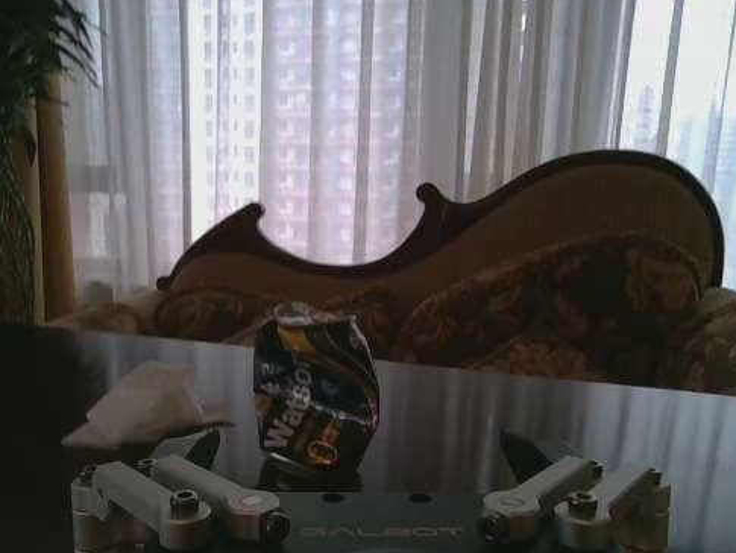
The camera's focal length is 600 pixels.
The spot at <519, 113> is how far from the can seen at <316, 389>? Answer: Approximately 2.10 m
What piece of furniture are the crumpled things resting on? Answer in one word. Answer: Table
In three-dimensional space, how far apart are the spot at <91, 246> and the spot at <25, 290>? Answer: Approximately 0.69 m
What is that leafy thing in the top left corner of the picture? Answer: It is a green plant with long, thin leaves.
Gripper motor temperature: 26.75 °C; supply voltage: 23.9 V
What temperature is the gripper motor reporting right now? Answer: The gripper motor is reporting 26.75 °C.
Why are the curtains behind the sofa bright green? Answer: They aren't green; the curtains are pale and sheer.
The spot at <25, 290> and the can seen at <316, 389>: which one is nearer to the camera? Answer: The can seen at <316, 389>
